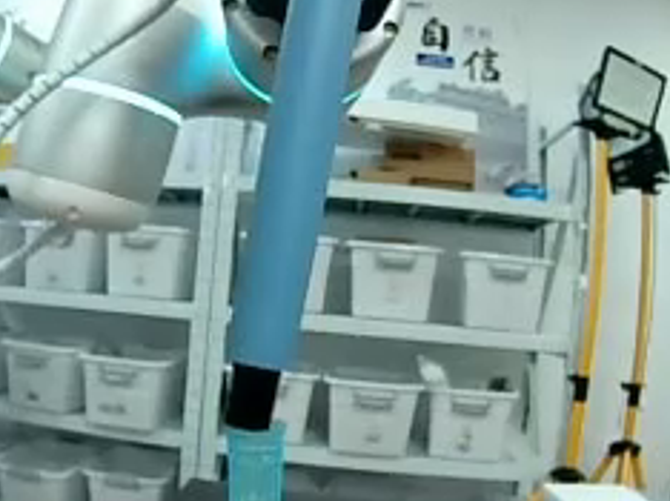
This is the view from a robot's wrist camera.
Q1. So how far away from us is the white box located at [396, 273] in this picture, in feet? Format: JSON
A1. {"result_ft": 5.9}

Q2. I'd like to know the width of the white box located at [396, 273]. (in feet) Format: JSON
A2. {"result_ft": 0.8}

